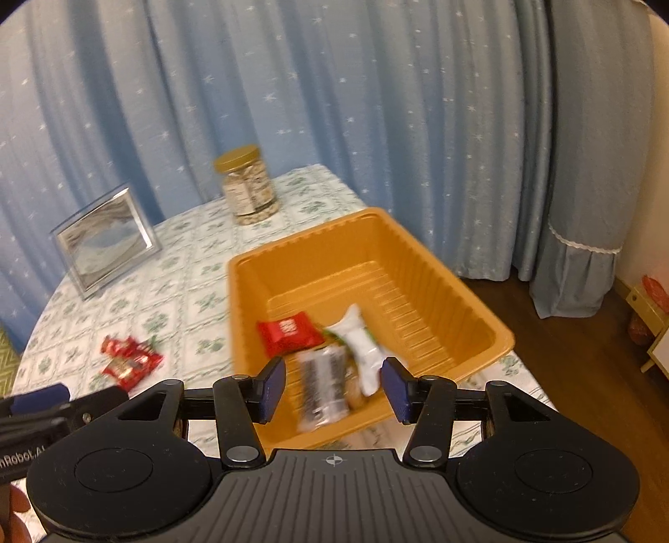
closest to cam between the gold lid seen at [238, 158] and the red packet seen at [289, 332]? The red packet
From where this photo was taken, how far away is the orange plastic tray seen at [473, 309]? 24.1 centimeters
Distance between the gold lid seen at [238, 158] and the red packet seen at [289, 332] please 37.1 centimeters
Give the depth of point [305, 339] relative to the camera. 32.7 centimeters
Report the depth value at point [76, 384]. 35.2 centimeters
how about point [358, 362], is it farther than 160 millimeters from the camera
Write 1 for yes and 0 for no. 1
